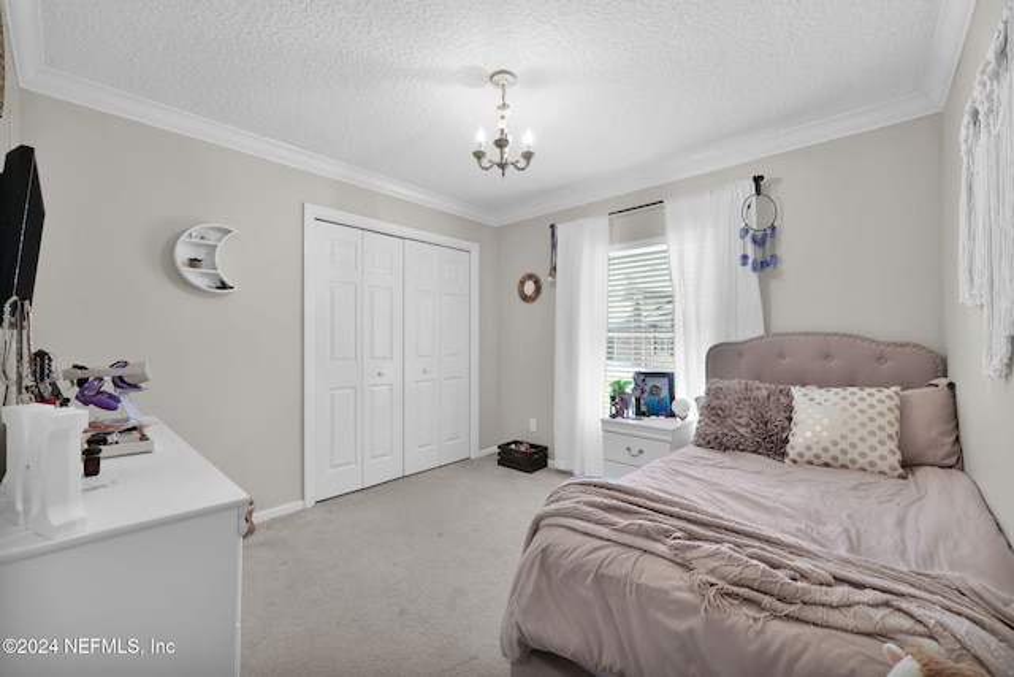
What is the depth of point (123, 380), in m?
1.680
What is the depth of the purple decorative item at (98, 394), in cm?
149.4
